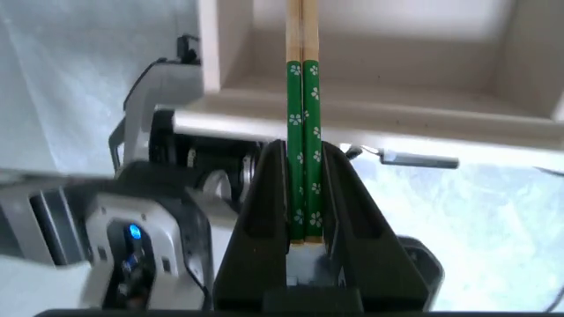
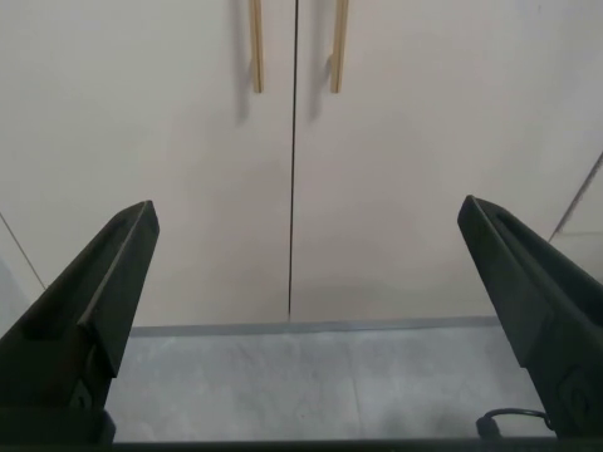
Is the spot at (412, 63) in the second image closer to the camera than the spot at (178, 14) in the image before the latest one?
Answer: Yep.
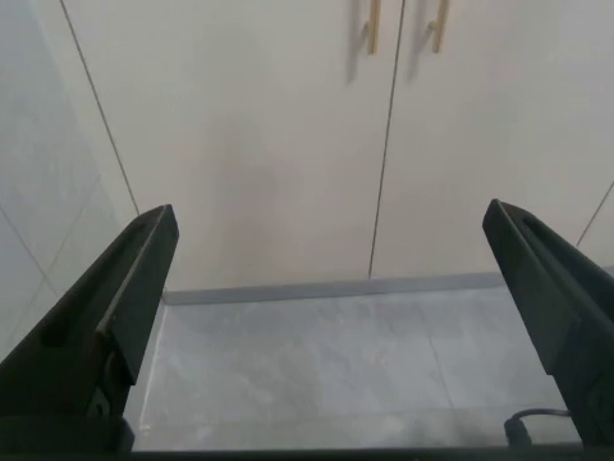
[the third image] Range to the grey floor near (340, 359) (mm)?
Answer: About 798 millimeters.
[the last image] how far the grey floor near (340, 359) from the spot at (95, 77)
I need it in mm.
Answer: About 613 millimeters.
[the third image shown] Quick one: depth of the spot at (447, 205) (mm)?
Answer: About 709 millimeters.
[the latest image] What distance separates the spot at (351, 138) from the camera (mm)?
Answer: About 596 millimeters.
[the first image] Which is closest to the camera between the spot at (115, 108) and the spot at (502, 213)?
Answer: The spot at (502, 213).
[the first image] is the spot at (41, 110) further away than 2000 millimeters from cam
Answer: Nope.
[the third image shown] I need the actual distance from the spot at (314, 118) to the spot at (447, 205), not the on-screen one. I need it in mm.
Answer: About 290 millimeters.
